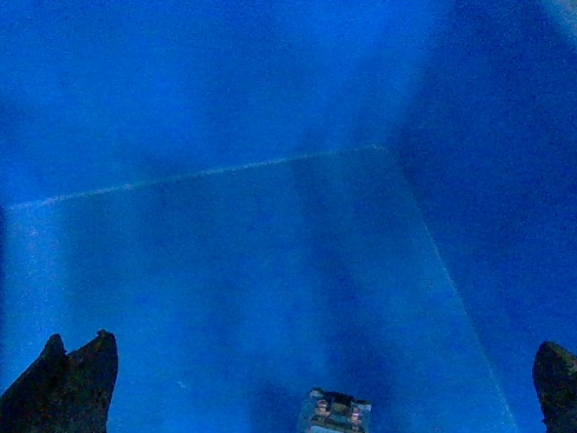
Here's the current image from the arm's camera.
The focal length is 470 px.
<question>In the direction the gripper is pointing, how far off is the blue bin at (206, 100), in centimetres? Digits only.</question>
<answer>21.9</answer>
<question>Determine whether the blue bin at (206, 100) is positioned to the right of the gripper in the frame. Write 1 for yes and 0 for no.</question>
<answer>0</answer>
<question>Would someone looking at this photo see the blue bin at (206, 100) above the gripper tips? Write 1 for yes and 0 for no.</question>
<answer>1</answer>
